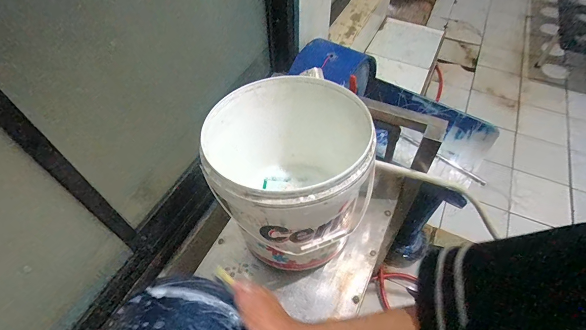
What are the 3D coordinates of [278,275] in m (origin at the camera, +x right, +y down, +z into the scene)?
(-0.033, 0.260, 0.746)

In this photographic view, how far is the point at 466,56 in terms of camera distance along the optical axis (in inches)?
93.59

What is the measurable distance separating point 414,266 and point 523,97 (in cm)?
145.2

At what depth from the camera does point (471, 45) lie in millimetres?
2479

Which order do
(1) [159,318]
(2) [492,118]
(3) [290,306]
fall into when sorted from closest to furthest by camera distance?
(1) [159,318]
(3) [290,306]
(2) [492,118]

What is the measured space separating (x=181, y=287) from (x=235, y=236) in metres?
0.303

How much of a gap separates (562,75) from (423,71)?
3.784 ft

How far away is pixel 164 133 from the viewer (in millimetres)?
1058

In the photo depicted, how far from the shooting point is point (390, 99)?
106.9 centimetres

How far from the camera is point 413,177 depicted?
77.1 cm

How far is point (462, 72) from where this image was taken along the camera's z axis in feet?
7.654

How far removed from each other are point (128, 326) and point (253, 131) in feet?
1.483

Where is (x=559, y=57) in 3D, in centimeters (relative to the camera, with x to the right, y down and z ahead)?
(179.4, -72.3, 214.5)

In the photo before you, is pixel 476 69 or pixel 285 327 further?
pixel 476 69

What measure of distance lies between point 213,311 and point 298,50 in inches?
32.08

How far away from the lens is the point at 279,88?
0.688m

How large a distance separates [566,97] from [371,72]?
6.298ft

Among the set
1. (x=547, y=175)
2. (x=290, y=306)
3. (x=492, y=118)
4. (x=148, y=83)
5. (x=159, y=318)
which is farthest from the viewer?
(x=492, y=118)

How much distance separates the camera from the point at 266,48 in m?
0.960

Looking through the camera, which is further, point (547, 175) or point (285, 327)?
point (547, 175)

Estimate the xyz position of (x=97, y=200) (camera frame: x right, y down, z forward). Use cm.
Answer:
(-33.2, 6.1, 54.2)

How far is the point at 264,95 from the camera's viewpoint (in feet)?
2.277

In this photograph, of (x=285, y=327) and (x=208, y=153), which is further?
(x=208, y=153)
